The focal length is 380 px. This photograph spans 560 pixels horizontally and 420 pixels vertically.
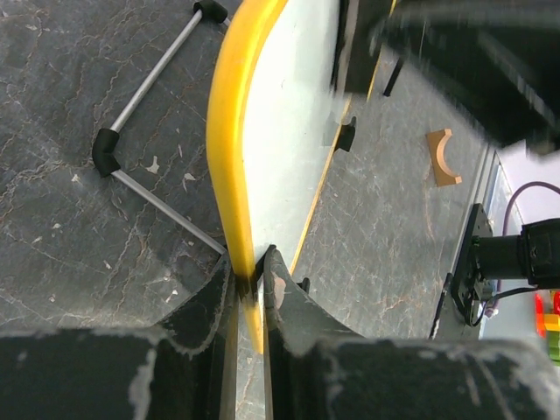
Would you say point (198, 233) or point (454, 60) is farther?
point (198, 233)

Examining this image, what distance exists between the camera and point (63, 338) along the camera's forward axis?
0.106 feet

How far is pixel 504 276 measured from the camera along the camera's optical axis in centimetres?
54.7

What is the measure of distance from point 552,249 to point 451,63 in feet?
1.446

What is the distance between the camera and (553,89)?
0.149m

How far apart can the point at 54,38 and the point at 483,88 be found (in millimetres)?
205

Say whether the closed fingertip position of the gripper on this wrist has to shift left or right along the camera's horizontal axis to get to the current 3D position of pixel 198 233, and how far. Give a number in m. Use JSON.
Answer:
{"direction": "left", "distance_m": 0.039}

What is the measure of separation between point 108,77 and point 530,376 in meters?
0.228

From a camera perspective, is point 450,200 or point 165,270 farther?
point 450,200

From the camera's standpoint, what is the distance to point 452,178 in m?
0.531

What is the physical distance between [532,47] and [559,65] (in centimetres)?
1.3

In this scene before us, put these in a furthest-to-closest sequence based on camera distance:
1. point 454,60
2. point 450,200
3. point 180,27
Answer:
point 450,200 > point 180,27 > point 454,60

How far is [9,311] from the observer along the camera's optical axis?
0.517ft

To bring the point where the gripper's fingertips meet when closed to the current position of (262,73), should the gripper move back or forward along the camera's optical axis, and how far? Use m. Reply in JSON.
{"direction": "back", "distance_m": 0.075}

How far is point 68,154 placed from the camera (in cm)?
18.5

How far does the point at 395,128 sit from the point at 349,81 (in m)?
0.319

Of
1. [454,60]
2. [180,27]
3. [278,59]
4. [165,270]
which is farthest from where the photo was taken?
[180,27]

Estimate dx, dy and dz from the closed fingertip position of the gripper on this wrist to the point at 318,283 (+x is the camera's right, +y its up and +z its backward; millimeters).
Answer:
(44, -42, -168)

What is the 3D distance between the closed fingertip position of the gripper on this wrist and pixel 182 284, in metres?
0.091

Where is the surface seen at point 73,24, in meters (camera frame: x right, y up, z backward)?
(-0.112, 0.100, -0.196)

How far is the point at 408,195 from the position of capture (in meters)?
0.462

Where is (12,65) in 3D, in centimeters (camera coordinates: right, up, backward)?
(-12.8, 7.0, -17.2)

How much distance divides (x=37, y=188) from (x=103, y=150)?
0.122 feet

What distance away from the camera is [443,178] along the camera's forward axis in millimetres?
534

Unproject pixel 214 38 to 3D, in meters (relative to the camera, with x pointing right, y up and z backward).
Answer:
(-0.047, 0.124, -0.270)

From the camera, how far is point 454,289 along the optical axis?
515mm

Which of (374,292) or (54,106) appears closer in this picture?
(54,106)
